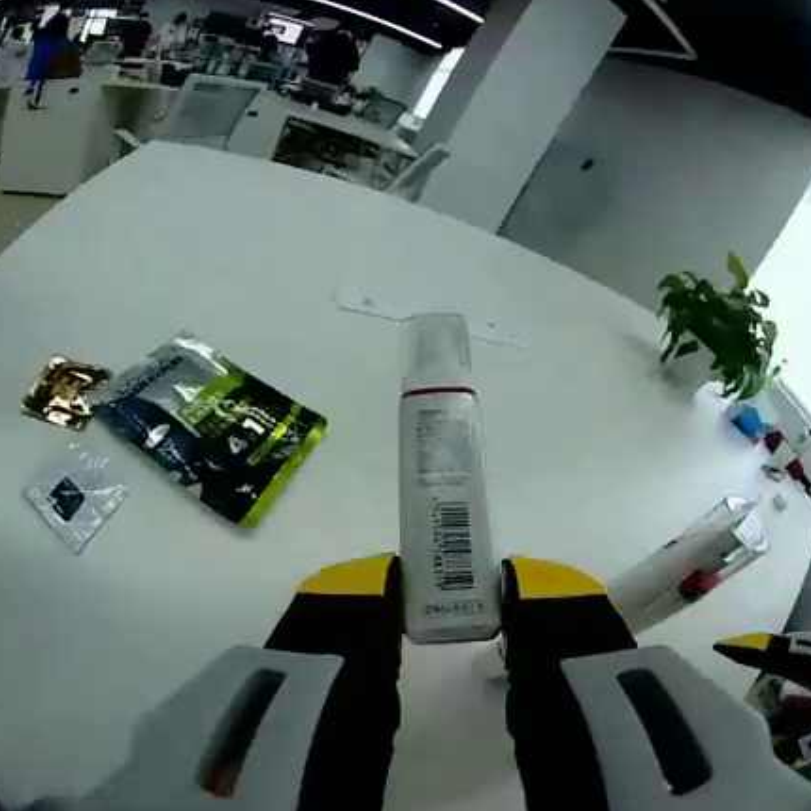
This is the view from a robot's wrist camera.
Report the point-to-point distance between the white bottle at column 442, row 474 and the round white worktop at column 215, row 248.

~46.4 cm.

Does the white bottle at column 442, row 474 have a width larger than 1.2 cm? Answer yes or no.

Yes.

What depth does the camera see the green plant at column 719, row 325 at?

~77.2 cm.

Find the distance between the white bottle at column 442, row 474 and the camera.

~11.9 cm.

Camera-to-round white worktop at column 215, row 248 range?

~42.4 cm.

